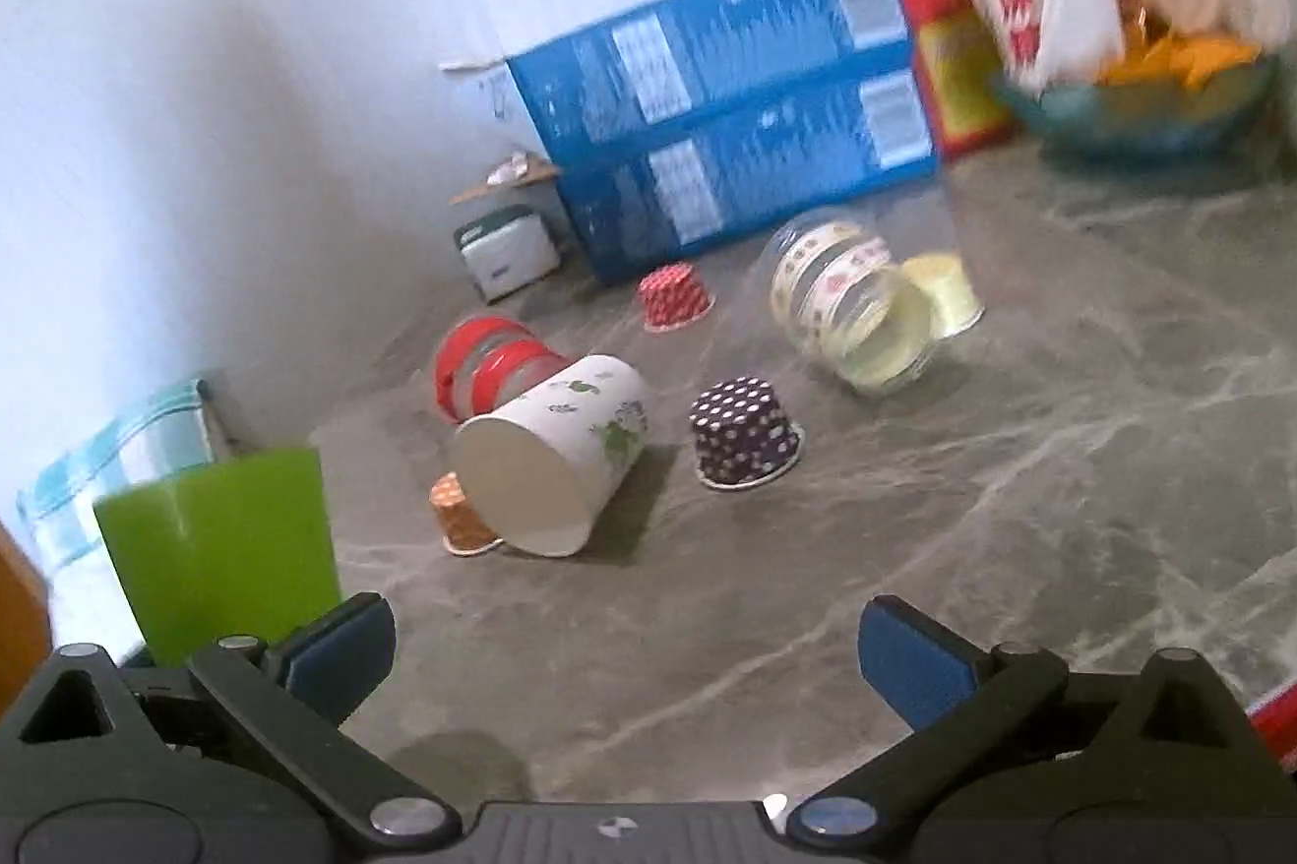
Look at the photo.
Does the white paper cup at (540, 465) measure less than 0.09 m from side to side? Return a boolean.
true
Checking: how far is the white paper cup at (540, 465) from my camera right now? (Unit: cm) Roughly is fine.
Somewhere near 29 cm.
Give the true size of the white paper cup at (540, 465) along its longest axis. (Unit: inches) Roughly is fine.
Approximately 3 in.
